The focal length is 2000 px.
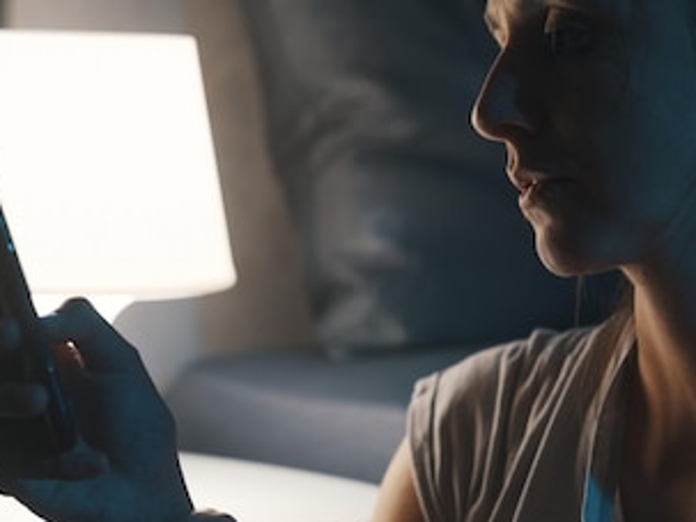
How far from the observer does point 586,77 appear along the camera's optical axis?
3.77 feet

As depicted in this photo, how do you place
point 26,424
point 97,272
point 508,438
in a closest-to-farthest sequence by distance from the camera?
point 26,424 → point 508,438 → point 97,272

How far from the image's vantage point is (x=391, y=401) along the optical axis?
2.02 m

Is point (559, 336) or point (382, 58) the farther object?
point (382, 58)

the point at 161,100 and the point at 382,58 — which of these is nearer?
the point at 161,100

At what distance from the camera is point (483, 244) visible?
2.27 m

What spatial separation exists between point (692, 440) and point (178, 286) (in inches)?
27.2

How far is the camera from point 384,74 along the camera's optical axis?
2.27 meters

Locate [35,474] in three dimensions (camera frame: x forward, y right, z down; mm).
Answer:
(958, -148, 101)

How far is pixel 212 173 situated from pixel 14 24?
19.1 inches

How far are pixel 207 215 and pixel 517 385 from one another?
1.82ft

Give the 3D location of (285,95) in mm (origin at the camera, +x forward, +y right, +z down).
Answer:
(2322, -72, -192)

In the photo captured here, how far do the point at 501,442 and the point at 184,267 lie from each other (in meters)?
0.55

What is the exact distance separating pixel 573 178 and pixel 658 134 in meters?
0.06

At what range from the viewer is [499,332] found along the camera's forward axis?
229cm

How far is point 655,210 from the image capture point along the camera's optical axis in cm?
114

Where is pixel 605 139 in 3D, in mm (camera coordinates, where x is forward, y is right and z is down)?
(1141, 148, -70)

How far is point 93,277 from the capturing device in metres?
1.77

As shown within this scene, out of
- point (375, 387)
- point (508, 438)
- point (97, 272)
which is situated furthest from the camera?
point (375, 387)

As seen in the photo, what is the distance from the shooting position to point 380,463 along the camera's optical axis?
1996mm

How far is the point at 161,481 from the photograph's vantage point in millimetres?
960

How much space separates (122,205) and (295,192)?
0.57m

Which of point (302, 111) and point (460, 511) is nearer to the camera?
point (460, 511)
